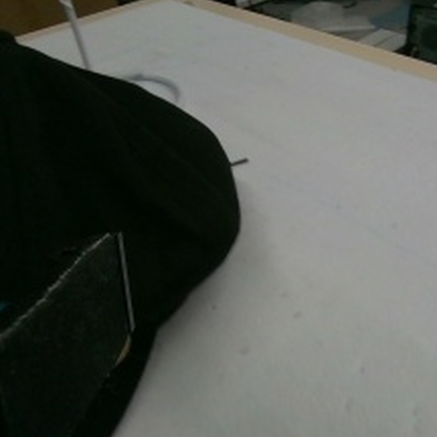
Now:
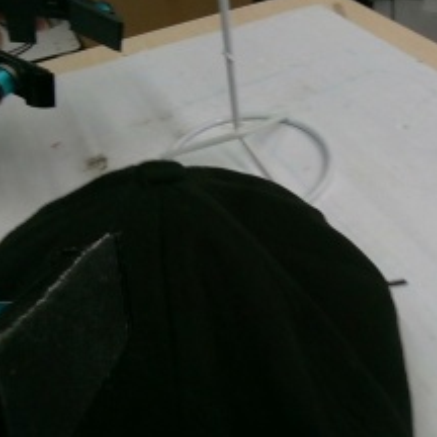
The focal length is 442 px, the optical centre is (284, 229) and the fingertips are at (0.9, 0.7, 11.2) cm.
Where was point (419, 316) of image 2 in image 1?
[258, 178]
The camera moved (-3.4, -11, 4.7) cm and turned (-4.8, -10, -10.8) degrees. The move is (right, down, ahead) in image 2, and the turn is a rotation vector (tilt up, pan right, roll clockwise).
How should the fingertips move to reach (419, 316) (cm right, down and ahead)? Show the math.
Same point in image 1: (258, 178)
Lens distortion: small
With the camera's turn undone = (258, 178) rotated by (4.8, 10, 10.8) degrees = (349, 143)
Parallax in y = 143 - 316 = -173 px
Pixels from centre = 143 - 229 = -86 px
Depth = (focal length * move down - pixels from centre * move ahead) / parallax = (442 * (-11) - (-86) * 4.7) / (-173) = (-4862 - (-404.2)) / (-173) = -4457.8 / (-173) = 25.8 cm
Right of the camera = (x - centre x) * depth / focal length = (419 - 284) * 25.8 / 442 = 7.9 cm
Down from the camera = (y - centre y) * depth / focal length = (316 - 229) * 25.8 / 442 = 5.1 cm
From the fingertips = (right, down, depth) - fingertips = (7.9, 5.1, 25.8) - (0.9, 0.7, 11.2) = (7.0, 4.4, 14.6) cm
Between the fingers? no
